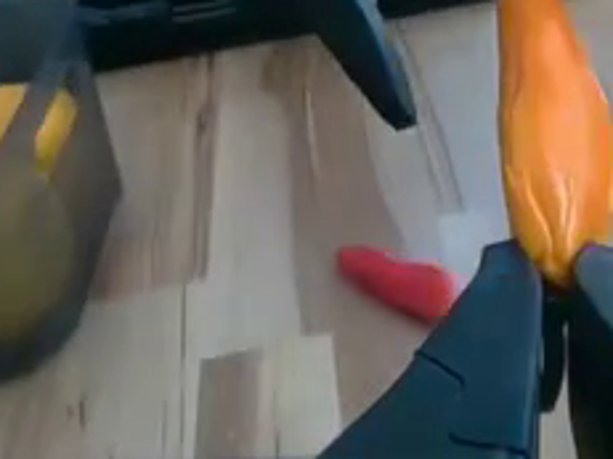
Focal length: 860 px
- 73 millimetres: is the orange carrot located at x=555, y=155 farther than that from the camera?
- Yep
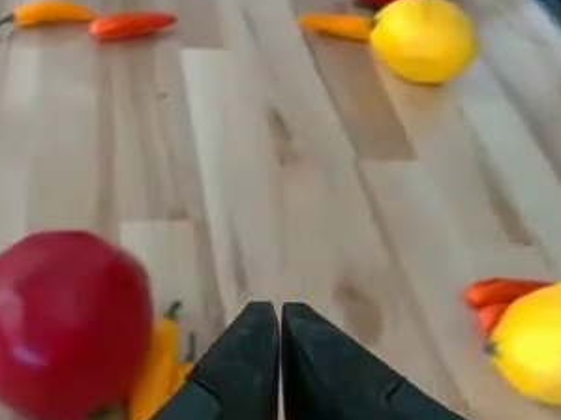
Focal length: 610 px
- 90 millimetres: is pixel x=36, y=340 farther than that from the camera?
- Yep
